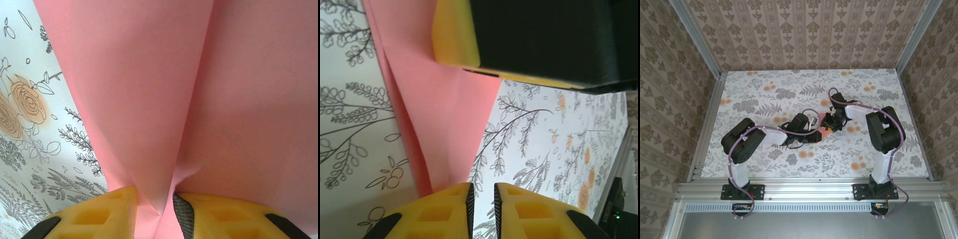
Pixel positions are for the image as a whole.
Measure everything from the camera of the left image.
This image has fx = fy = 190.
A string stretched from the pink sheet seen at (x=124, y=74) to the surface at (x=26, y=36) would measure 2 inches.
Taking depth into account, the surface at (x=40, y=88) and the surface at (x=116, y=211) are 3 inches apart.
The distance from the surface at (x=7, y=163) to the surface at (x=265, y=178) is 8 inches.
Measured from the camera, the farther of the surface at (x=7, y=163) and the surface at (x=40, y=88) is the surface at (x=7, y=163).
Measured from the camera, the pink sheet seen at (x=124, y=74) is 3 inches away.
From the lens, the surface at (x=239, y=23) is about 2 inches away.
The surface at (x=26, y=36) sits 3 inches from the camera.
